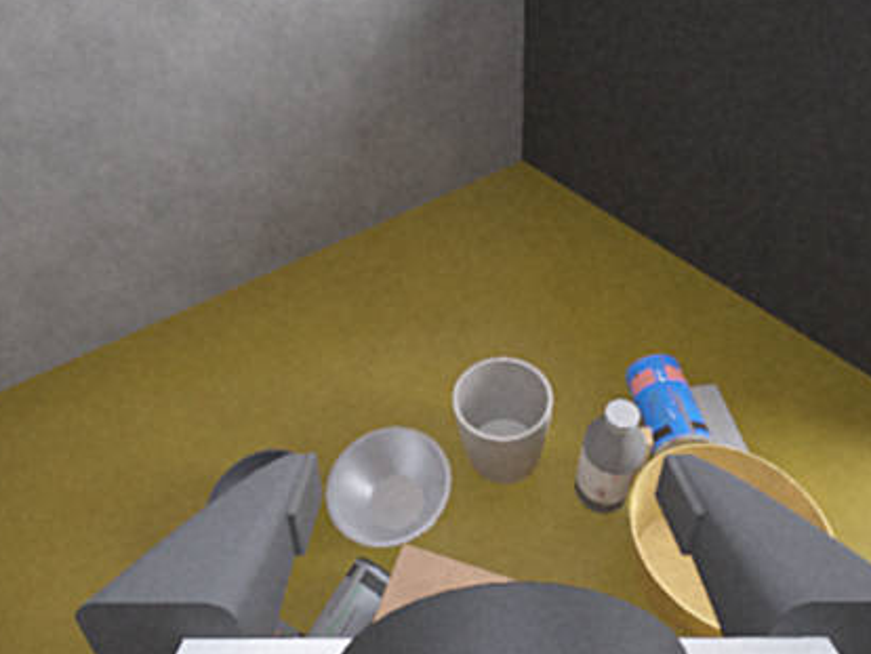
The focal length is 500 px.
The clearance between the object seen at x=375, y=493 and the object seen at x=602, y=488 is 5.6 inches.
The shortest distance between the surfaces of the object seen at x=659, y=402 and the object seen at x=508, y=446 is 4.7 inches.
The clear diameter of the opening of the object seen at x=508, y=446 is 3.9 inches.
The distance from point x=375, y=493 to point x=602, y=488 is 10.4 inches.
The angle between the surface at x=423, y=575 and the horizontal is 0 degrees.
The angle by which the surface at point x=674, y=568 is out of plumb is 90 degrees.
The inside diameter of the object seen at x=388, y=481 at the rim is 5.1 inches.
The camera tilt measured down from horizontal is 47 degrees.
